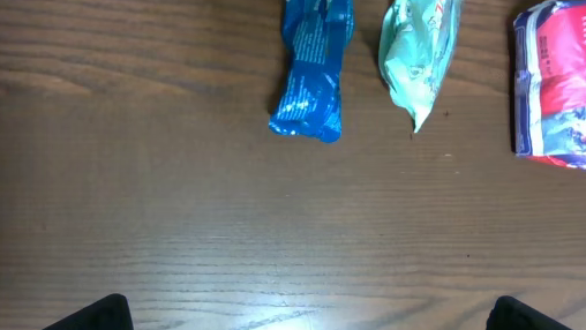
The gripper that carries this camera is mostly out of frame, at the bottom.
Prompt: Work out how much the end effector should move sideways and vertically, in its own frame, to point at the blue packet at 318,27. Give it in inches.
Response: 0.3 in to the right, 2.2 in up.

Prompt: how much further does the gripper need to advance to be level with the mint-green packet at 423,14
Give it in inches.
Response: 9.4 in.

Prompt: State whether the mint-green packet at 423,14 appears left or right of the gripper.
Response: Right.

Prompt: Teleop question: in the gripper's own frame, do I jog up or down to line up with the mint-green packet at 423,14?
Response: Up.

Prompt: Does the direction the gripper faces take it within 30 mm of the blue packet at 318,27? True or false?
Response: False.

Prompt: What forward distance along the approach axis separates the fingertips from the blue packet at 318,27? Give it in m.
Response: 0.230 m.

